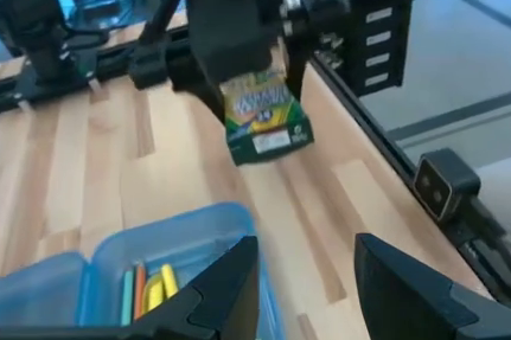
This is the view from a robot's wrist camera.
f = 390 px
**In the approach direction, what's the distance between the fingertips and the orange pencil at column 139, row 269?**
7.8 inches

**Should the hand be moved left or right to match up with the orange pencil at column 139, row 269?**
left

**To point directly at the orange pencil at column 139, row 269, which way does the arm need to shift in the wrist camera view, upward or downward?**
down

